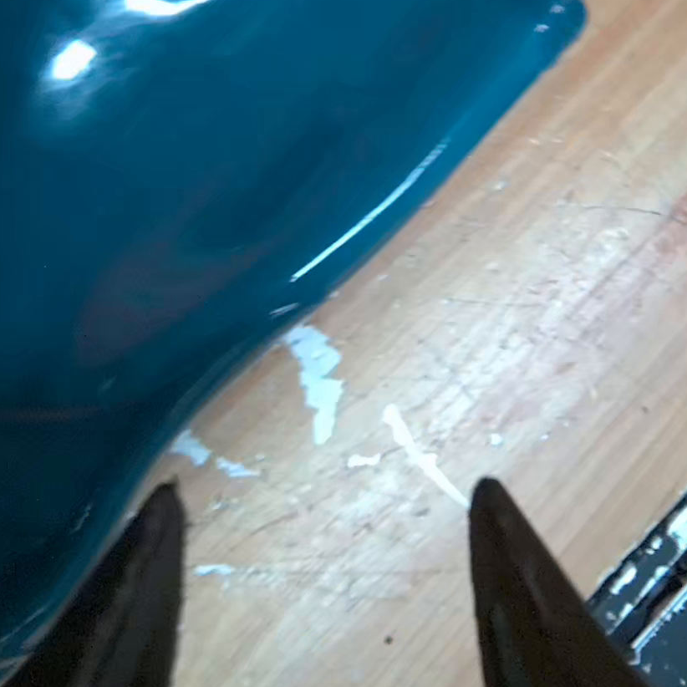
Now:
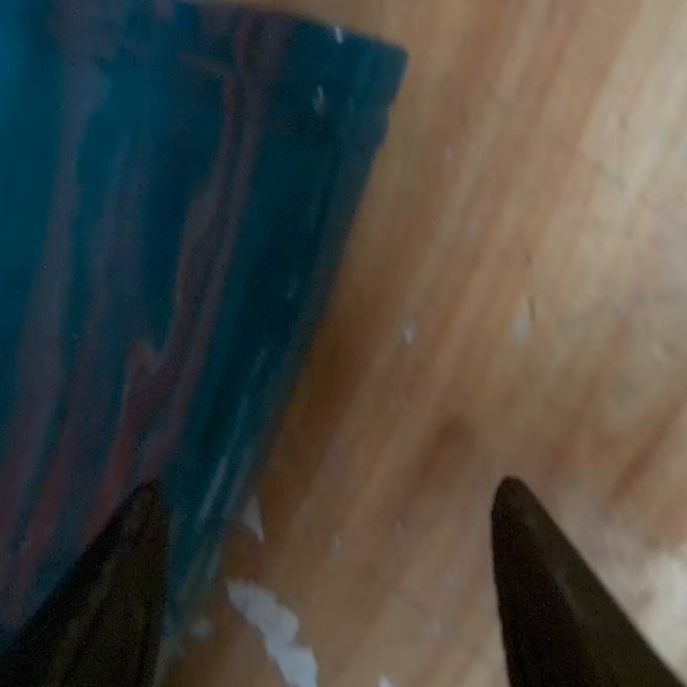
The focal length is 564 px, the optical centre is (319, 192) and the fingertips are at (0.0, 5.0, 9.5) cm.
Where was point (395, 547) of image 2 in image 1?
[438, 313]
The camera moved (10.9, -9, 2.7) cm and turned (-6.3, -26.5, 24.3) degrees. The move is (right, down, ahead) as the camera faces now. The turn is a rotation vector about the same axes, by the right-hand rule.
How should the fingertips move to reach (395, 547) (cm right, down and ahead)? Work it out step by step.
In image 1: (438, 313)
Lens distortion: small
Without the rotation = (438, 313) rotated by (6.3, 26.5, -24.3) degrees = (794, 135)
Disparity in y = 135 - 547 = -412 px
Pixels from centre = 135 - 192 = -57 px
Depth = (focal length * move down - pixels from centre * move ahead) / disparity = (564 * (-9) - (-57) * 2.7) / (-412) = (-5076 - (-153.9)) / (-412) = -4922.1 / (-412) = 11.9 cm
Right of the camera: about 1.6 cm
Down from the camera: about 7.0 cm
From the fingertips = (right, down, depth) - fingertips = (1.6, 7.0, 11.9) - (0.0, 5.0, 9.5) = (1.6, 2.0, 2.4) cm
Would the fingertips close on that exact spot? no
